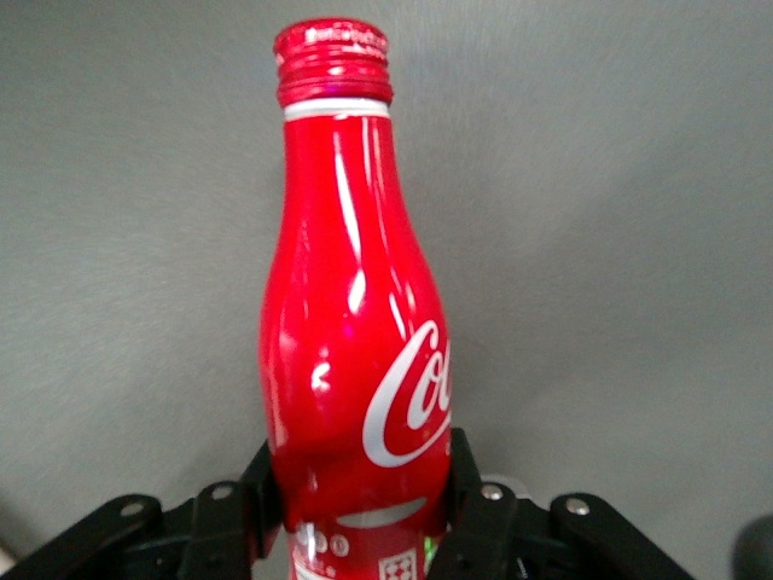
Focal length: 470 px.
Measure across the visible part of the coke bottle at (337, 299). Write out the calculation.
Actual size ~ 4.1 cm
Edges: (265, 299), (439, 299)
Size in pixels = 439 - 265 = 174 px
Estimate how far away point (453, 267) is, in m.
0.185
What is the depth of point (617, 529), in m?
0.091
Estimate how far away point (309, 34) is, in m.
0.101
